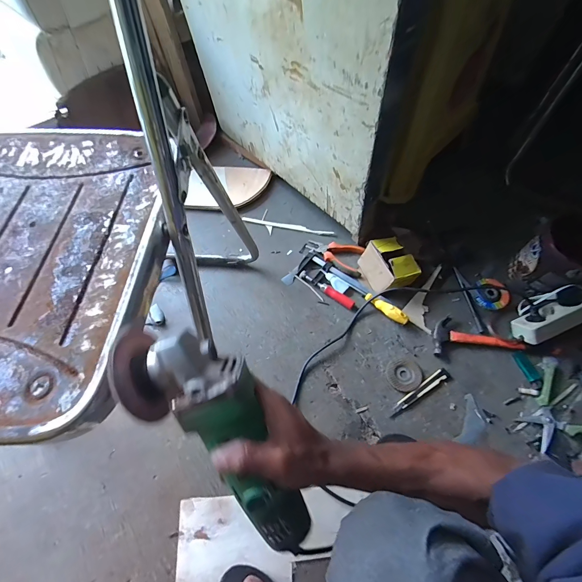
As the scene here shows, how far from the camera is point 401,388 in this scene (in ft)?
2.14

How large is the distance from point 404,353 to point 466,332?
15.8 centimetres

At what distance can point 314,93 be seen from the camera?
554 mm

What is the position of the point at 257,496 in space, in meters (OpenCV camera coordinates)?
(-0.031, 0.189, 0.280)

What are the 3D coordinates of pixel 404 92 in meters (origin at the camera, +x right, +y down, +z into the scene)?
(0.234, -0.407, 0.626)

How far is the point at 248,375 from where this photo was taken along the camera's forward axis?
303 mm

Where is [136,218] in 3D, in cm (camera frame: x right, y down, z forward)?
(-17.5, -8.2, 34.4)

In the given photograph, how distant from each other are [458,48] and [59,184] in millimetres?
699

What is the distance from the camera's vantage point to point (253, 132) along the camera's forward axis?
826mm

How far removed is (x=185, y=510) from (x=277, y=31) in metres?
0.88

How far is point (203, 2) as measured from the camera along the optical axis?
2.113 feet

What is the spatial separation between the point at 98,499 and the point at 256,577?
0.33 meters

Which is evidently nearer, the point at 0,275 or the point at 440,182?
the point at 0,275

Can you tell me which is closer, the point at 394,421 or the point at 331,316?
the point at 394,421

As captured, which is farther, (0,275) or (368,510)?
(0,275)

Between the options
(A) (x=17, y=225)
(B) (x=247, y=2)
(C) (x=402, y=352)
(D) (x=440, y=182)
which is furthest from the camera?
(D) (x=440, y=182)

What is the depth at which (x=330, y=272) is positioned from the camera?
2.536ft

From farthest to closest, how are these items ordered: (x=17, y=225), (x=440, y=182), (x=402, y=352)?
(x=440, y=182), (x=402, y=352), (x=17, y=225)

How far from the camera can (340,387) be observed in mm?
660

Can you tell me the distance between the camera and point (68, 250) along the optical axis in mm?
332

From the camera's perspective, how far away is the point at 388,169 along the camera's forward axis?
2.500ft

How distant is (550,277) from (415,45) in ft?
1.82

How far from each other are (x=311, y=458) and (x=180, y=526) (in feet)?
1.46
